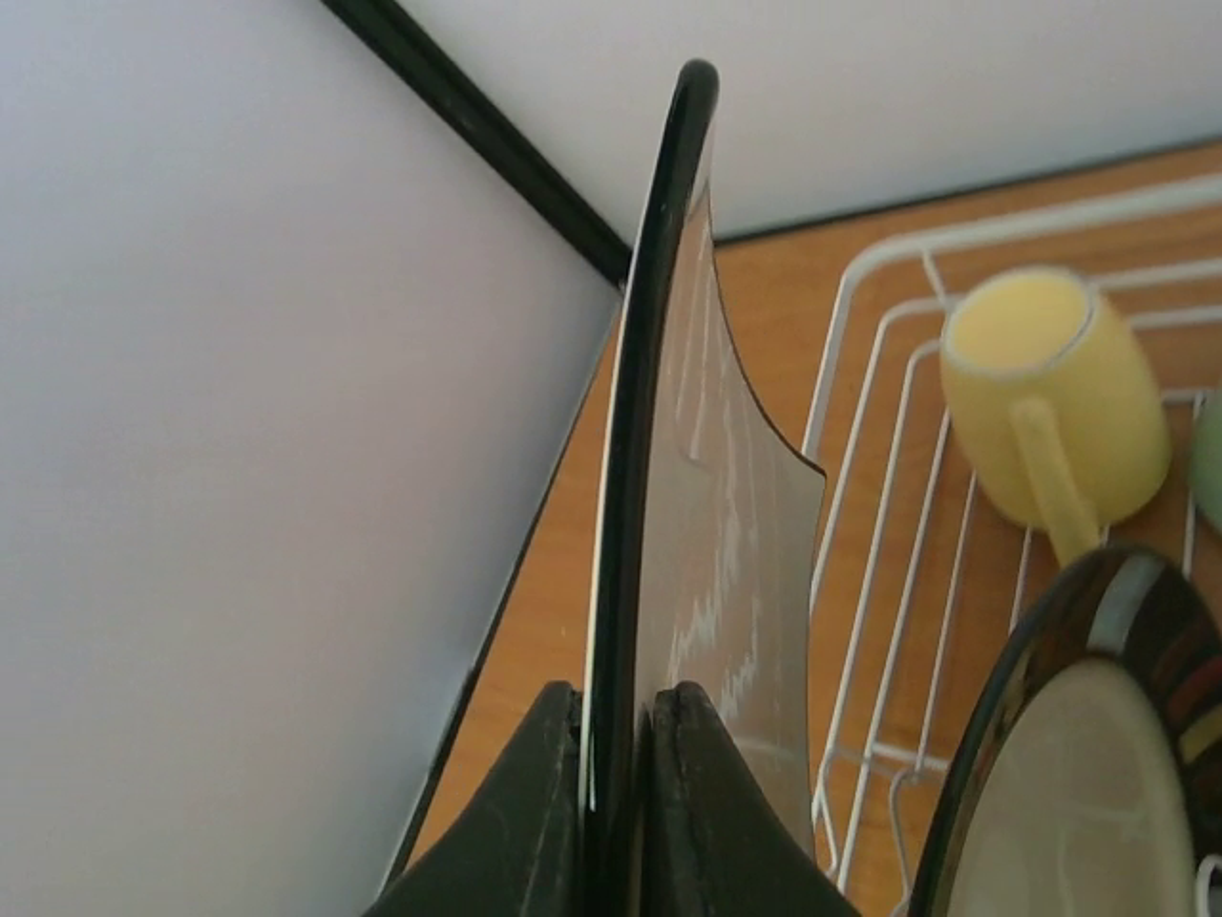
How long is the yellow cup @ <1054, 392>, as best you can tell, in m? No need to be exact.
0.12 m
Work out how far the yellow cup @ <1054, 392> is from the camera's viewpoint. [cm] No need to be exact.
28 cm
